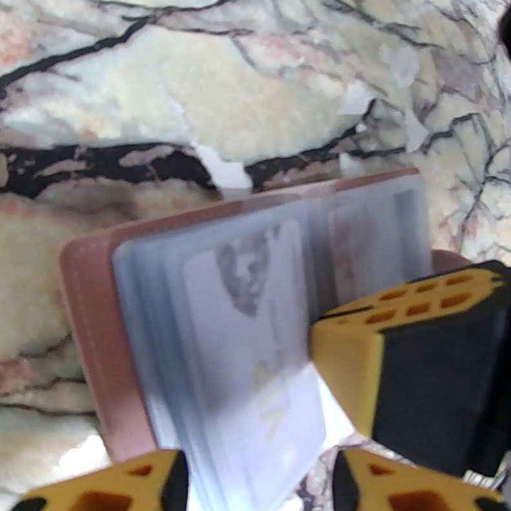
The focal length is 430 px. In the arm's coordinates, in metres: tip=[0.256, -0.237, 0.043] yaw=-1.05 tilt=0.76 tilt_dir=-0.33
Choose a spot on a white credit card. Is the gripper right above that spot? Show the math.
White credit card: at (246, 298)
Spot straight below the gripper: (192, 425)
Error right in the picture ≈ 0.019 m
Error up in the picture ≈ 0.034 m
Picture right, in the arm's axes = (cos(yaw), sin(yaw)) = (cos(-1.05), sin(-1.05)) = (0.498, -0.867)
Picture up, in the arm's axes = (-sin(yaw), cos(yaw)) = (0.867, 0.498)
Move = error right × picture right + error up × picture up = 0.019 × (0.498, -0.867) + 0.034 × (0.867, 0.498) = (0.039, 0.000) m
New position = tip + move = (0.256, -0.237) + (0.039, 0.000) = (0.295, -0.237) m
Distance to move = √(0.039² + 0.000²) = 0.039 m
Lined up (within 0.02 m)? 0.039 ≥ 0.02, so no
